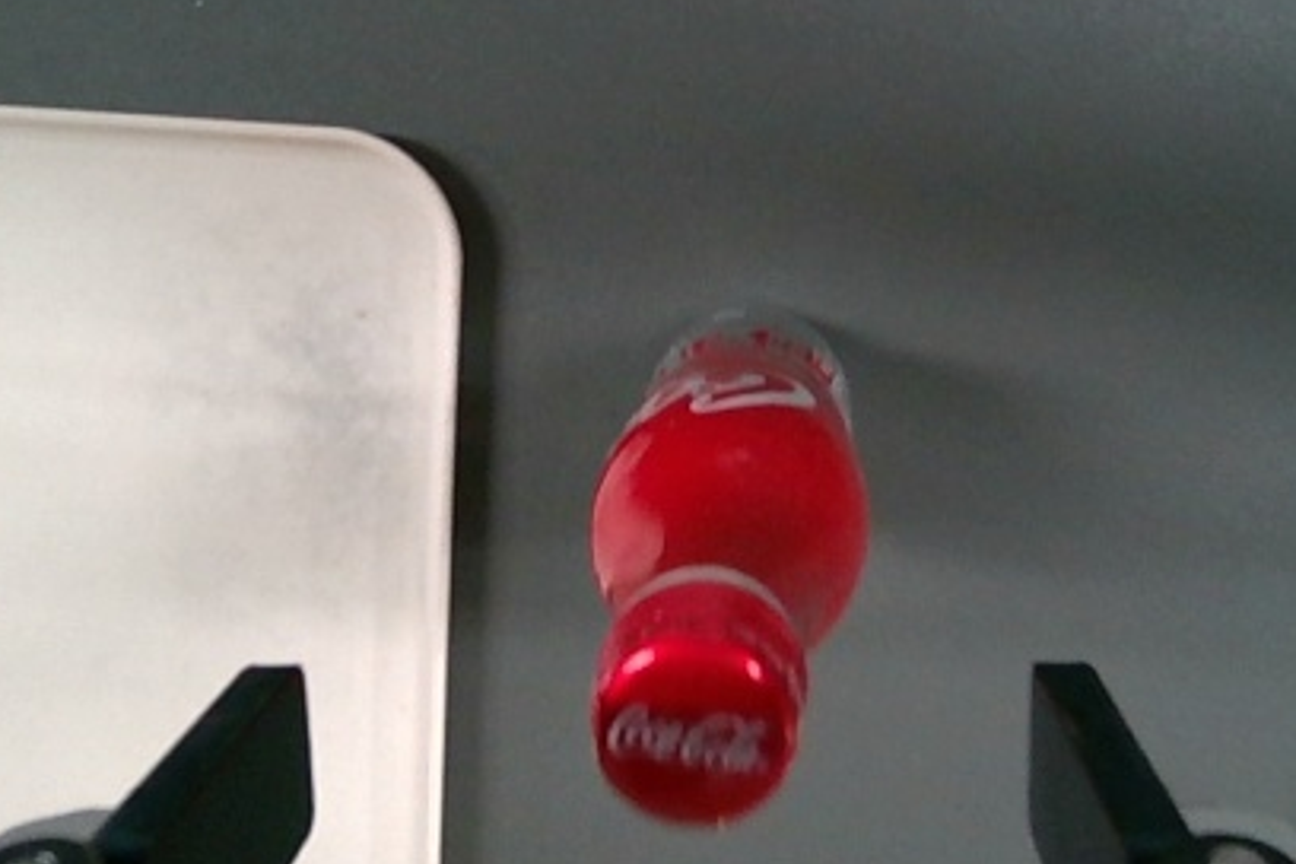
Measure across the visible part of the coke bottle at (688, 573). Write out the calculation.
Real span ≈ 4.6 cm
Opposite edges: (595, 573), (859, 573)
Apparent span = 859 − 595 = 264 px
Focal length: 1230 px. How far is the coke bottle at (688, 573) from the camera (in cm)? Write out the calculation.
Distance from the camera = focal length × real span ÷ apparent span = 1230 × 4.6 ÷ 264 = 21.4 cm
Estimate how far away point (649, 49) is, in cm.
32.3
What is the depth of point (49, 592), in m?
0.345
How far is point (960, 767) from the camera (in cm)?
34.5
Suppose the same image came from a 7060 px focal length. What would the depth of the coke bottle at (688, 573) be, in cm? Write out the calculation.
Distance from the camera = focal length × real span ÷ apparent span = 7060 × 4.6 ÷ 264 = 123.0 cm
